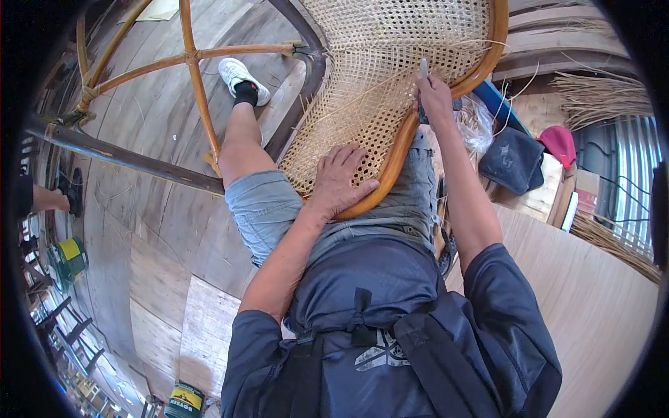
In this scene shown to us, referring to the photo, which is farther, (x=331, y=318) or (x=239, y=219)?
(x=239, y=219)

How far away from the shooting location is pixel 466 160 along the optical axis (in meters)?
0.292

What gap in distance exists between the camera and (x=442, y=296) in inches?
8.97

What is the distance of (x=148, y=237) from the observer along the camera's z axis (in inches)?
26.30

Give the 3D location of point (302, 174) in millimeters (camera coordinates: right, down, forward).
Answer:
(-87, -91, 467)

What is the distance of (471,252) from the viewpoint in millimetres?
292

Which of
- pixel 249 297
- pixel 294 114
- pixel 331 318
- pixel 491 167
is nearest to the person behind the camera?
pixel 331 318

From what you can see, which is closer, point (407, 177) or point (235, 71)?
point (407, 177)

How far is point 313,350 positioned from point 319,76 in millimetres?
565

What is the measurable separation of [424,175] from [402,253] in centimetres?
20.2

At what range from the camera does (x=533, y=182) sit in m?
0.476

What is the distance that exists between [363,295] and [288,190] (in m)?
0.274

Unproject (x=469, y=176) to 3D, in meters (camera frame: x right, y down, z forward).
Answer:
(0.202, -0.061, 0.289)

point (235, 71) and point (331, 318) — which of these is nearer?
point (331, 318)

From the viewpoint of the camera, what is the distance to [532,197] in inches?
19.42

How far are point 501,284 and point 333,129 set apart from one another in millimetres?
433

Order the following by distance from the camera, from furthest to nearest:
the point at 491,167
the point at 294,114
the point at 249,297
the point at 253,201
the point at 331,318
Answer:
1. the point at 491,167
2. the point at 294,114
3. the point at 253,201
4. the point at 249,297
5. the point at 331,318

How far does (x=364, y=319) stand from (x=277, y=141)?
17.43 inches

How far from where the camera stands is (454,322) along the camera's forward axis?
7.26 inches

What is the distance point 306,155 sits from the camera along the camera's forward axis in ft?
1.544

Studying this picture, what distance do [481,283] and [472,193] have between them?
13.7cm

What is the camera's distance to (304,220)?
14.58 inches

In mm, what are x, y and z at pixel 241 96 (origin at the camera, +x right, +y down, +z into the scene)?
(-333, -401, 579)
